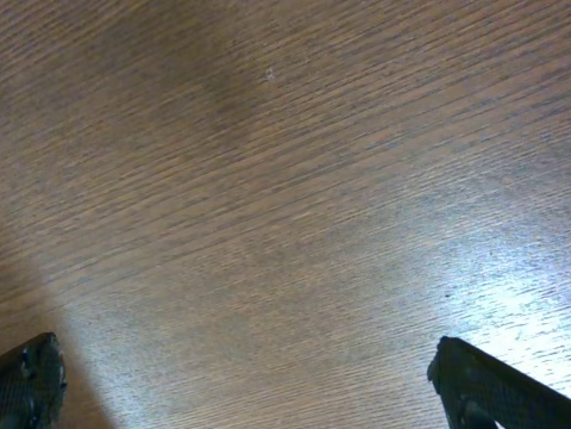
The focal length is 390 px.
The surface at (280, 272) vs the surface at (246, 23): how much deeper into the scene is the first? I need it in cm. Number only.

3.4

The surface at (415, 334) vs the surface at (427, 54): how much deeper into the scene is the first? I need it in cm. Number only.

3.9

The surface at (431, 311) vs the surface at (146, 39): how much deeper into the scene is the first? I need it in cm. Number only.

3.8

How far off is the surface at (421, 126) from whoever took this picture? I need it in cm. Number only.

16.2

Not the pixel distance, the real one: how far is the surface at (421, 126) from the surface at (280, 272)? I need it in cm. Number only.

8.8

